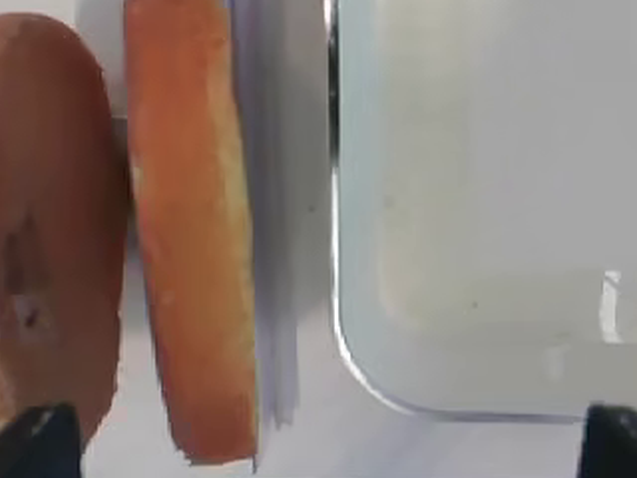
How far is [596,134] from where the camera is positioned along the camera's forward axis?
238 millimetres

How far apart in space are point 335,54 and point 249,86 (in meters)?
0.024

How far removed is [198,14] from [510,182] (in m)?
0.108

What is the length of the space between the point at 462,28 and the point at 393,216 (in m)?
0.050

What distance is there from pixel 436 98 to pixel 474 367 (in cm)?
7.0

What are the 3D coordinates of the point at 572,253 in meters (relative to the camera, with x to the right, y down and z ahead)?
(0.065, 0.004, 0.249)

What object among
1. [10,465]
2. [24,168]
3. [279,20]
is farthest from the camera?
[279,20]

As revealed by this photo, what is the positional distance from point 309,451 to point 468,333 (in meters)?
0.057

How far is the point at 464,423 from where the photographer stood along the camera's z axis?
0.880ft

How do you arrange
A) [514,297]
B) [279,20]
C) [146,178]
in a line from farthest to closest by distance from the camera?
[514,297], [279,20], [146,178]

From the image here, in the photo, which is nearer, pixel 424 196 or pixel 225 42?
pixel 225 42

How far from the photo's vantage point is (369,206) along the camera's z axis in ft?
0.812

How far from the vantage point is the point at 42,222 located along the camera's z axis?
7.18 inches

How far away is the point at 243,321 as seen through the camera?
0.517 ft

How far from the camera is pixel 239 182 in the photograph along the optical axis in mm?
153

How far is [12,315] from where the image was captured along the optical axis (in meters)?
0.167

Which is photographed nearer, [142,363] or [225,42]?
[225,42]

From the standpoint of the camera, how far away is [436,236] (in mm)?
250

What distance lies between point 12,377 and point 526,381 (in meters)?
0.134

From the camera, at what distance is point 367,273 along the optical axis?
9.98 inches

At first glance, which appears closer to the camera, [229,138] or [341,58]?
[229,138]

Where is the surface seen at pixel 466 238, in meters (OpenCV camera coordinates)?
(0.038, 0.000, 0.250)

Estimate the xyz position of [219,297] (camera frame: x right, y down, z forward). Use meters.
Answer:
(-0.016, 0.009, 0.154)
